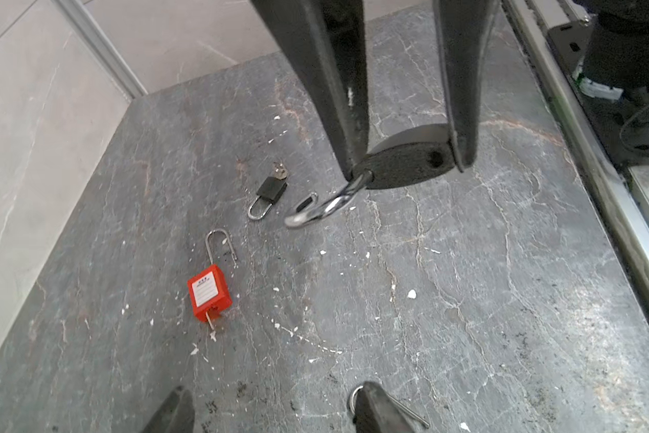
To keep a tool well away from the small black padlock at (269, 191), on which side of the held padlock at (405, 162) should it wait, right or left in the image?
Right
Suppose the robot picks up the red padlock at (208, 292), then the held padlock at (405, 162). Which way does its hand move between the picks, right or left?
Right
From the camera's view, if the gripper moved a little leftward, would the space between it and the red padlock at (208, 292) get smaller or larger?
Smaller
